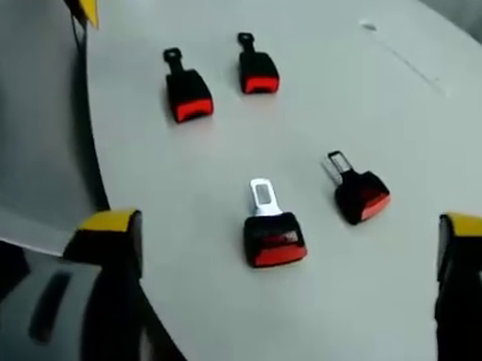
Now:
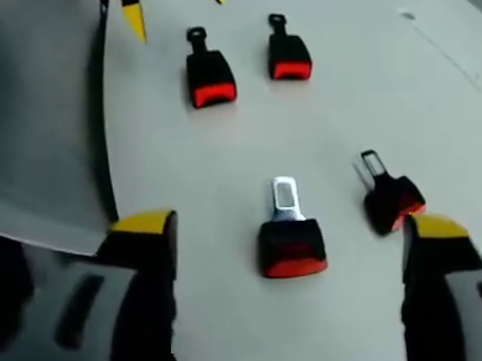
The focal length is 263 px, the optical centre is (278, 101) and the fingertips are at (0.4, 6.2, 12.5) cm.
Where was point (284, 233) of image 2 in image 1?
[266, 227]
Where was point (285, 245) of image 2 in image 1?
[268, 237]
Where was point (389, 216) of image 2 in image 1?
[358, 207]
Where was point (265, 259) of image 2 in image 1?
[251, 251]
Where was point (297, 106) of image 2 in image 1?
[268, 116]
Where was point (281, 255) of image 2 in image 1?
[265, 246]
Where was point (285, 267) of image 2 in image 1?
[269, 257]
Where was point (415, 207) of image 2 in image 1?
[380, 197]
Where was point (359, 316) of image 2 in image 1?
[342, 299]
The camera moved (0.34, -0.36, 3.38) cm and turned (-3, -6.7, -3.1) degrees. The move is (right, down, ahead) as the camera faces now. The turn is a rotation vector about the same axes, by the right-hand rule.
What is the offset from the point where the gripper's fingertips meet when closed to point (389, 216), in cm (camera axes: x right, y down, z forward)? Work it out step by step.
Match in image 1: (358, 207)
Lens distortion: too large to triangulate
Depth by eye ≈ 20.4 cm
Right of the camera ≈ 10.0 cm
Down from the camera ≈ 10.3 cm
Offset = (right, down, depth) - fingertips = (10.0, 10.3, 20.4) - (0.4, 6.2, 12.5) = (9.6, 4.1, 7.9) cm
If I closed now, would that point be between the fingertips? no
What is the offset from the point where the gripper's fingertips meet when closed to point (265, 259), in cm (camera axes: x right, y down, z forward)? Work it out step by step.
Match in image 1: (251, 251)
Lens distortion: too large to triangulate
Depth by eye ≈ 17.6 cm
Right of the camera ≈ -1.0 cm
Down from the camera ≈ 12.2 cm
Offset = (right, down, depth) - fingertips = (-1.0, 12.2, 17.6) - (0.4, 6.2, 12.5) = (-1.4, 6.0, 5.1) cm
If I closed now, would that point be between the fingertips? no
